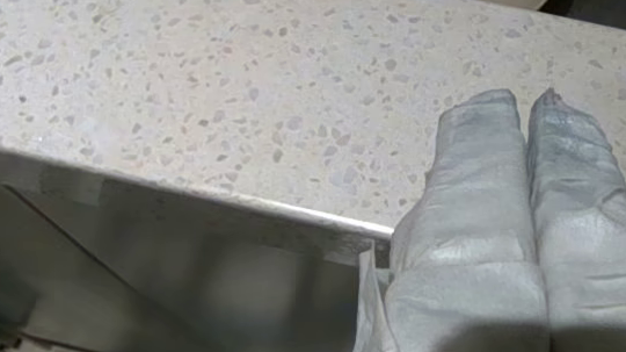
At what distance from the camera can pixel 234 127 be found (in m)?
0.255

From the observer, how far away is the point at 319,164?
24.5cm

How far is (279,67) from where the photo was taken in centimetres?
26.2

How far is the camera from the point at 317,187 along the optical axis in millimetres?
242

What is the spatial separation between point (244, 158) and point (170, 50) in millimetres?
50

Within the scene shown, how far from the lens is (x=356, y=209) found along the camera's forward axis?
0.237m

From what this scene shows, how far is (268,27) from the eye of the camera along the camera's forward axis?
0.269 metres

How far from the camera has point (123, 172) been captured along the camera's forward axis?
0.254 m

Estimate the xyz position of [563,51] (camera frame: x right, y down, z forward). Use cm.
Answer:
(8.8, -4.3, 25.0)

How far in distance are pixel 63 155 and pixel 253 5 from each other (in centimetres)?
8.1

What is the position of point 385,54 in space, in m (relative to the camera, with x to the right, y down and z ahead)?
(0.026, -0.042, 0.258)

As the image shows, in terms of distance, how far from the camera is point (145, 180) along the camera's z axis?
252 mm

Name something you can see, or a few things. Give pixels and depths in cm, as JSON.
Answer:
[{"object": "speckled counter", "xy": [165, 60], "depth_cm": 26.9}]
